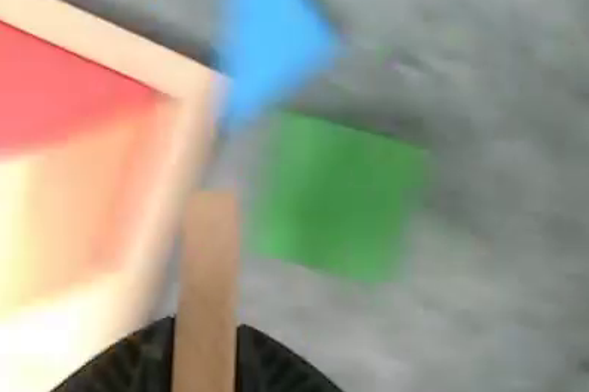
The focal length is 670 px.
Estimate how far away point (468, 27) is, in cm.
15.6
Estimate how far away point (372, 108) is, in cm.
16.1
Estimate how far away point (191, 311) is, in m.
0.113
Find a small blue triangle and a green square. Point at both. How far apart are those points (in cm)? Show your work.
Small blue triangle: at (278, 39), depth ≈ 14.9 cm
Green square: at (341, 187), depth ≈ 15.7 cm
Offset across the image ≈ 3.6 cm
Depth offset = 15.7 - 14.9 = 0.8 cm
Straight-line distance = √(offset across the image² + depth offset²) = √(3.6² + 0.8²) = 3.7 cm
